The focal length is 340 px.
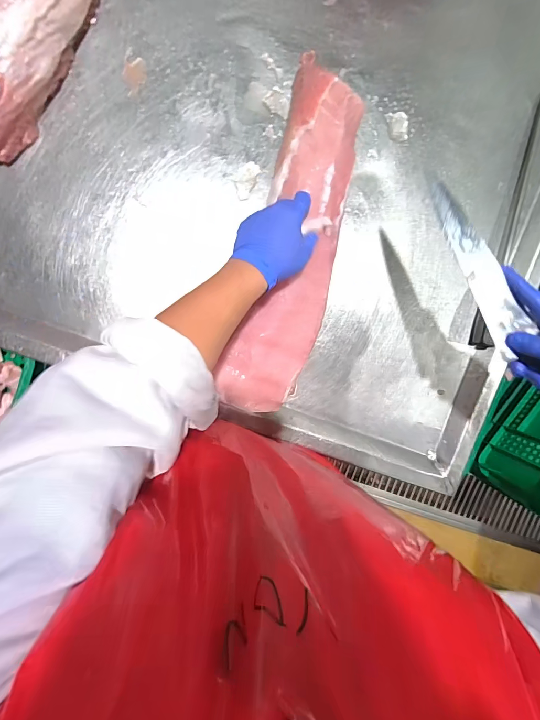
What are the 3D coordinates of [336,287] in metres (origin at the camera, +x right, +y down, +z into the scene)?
(0.108, -0.117, 0.549)

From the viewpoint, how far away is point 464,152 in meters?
0.55

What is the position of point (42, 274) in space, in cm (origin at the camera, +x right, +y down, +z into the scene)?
(-33.6, -12.7, 50.4)

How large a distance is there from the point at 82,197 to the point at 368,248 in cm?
44.6

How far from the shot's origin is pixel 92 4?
1.618 ft

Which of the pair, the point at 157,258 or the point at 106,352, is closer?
the point at 106,352

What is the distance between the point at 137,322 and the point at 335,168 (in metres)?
0.36

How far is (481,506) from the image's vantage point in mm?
1627

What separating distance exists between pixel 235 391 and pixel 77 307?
10.52 inches

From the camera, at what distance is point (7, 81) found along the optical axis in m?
0.45

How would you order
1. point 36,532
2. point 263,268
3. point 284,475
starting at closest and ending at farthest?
point 36,532 → point 284,475 → point 263,268

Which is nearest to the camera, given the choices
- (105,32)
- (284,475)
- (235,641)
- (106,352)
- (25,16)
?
(235,641)

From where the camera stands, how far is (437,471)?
1.879 feet

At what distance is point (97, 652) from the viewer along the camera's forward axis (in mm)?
159

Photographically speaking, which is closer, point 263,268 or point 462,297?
point 263,268

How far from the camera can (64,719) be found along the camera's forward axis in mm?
135

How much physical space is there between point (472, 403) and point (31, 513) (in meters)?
0.61

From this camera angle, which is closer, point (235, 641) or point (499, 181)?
point (235, 641)

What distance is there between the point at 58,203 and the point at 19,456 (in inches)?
17.28

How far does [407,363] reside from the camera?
574mm

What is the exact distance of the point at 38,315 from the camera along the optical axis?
1.647 feet

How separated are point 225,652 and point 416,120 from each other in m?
0.69

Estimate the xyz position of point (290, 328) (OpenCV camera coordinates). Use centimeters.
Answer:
(2.9, -4.5, 48.5)
